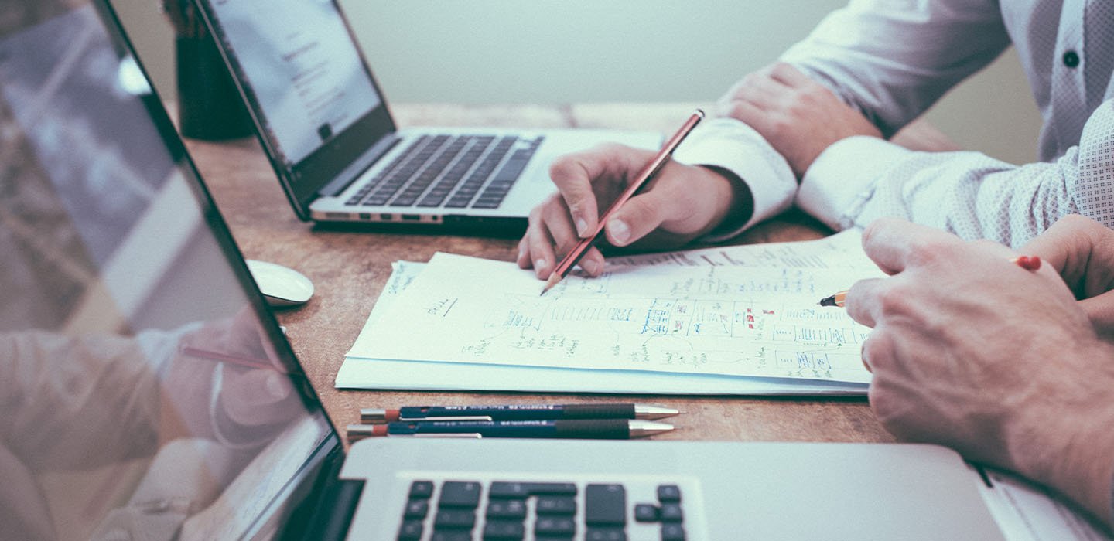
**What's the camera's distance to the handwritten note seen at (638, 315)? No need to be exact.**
41 centimetres

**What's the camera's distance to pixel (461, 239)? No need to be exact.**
52 centimetres

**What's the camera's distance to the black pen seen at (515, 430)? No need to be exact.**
33 centimetres

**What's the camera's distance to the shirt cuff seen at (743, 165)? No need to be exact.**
53 centimetres

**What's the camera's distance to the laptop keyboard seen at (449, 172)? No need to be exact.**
58 centimetres

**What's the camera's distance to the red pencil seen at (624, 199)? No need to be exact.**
46 centimetres

